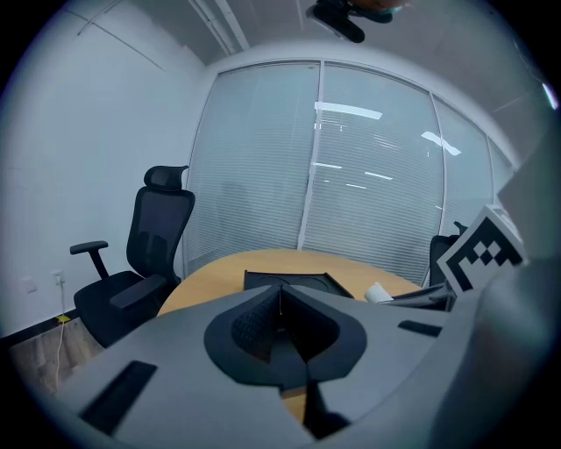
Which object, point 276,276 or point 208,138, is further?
point 208,138

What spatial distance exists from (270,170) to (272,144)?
0.646ft

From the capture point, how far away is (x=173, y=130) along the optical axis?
2.766ft

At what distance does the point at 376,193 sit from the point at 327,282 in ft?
2.429

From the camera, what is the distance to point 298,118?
0.797 metres

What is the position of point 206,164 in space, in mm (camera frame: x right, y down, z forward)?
(-621, -502, 990)

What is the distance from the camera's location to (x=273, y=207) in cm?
90.1

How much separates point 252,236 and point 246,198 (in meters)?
0.278

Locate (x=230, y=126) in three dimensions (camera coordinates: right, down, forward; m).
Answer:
(-0.398, -0.793, 0.910)

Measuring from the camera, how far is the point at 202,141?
0.978 m

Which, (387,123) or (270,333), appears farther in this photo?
(387,123)

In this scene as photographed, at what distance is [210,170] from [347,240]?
116.8 centimetres

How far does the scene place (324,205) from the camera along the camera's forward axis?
0.824 metres

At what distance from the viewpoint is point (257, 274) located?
1.069 feet

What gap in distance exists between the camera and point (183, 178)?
1.016 meters

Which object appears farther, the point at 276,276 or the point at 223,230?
the point at 223,230

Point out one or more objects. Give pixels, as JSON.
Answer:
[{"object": "box", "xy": [288, 281]}]

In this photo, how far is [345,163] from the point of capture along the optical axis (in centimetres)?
76.6
